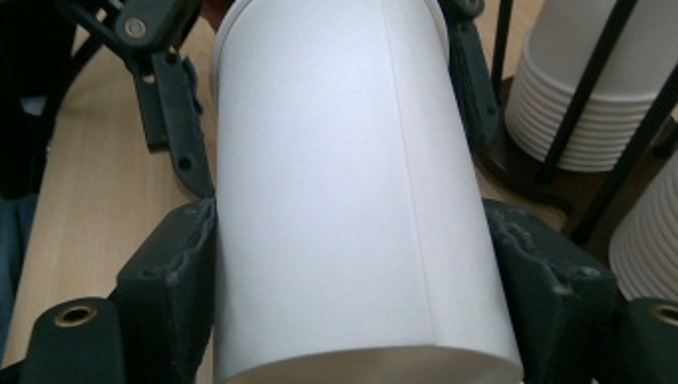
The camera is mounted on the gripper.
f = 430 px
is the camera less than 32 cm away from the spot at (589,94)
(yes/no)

yes

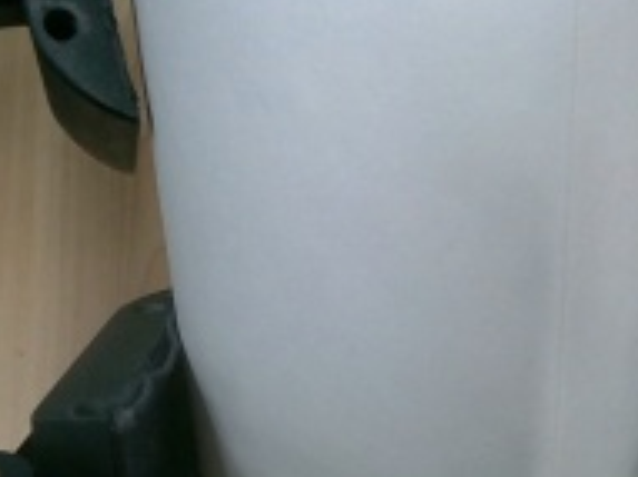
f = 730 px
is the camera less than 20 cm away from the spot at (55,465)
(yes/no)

yes

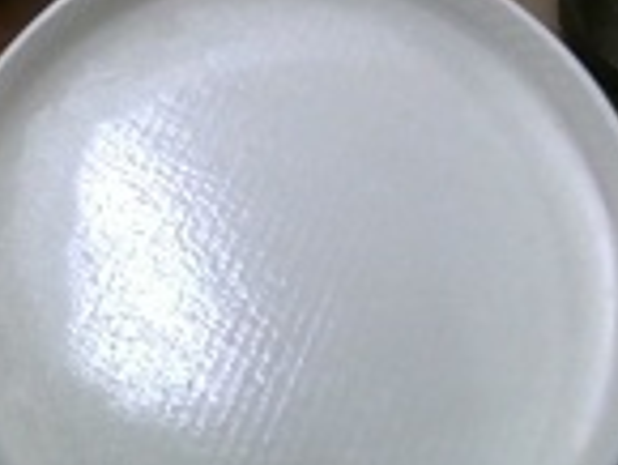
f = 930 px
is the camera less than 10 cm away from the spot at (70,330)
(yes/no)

yes

